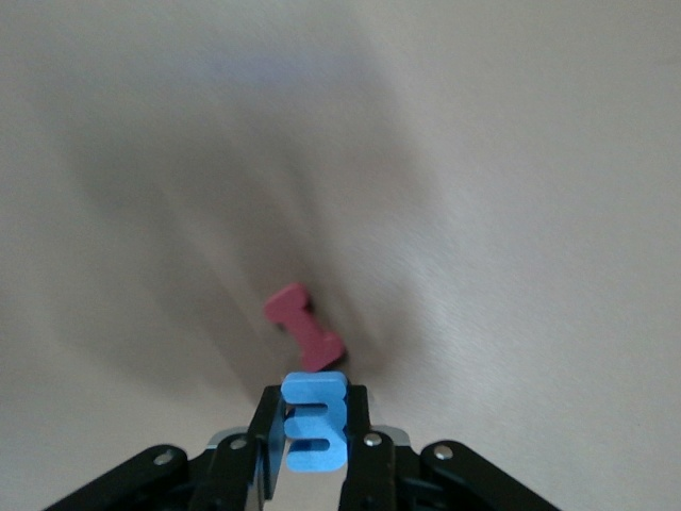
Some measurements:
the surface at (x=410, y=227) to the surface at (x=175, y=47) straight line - 4.2 inches
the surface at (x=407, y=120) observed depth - 5.9 inches
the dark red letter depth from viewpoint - 6.0 inches
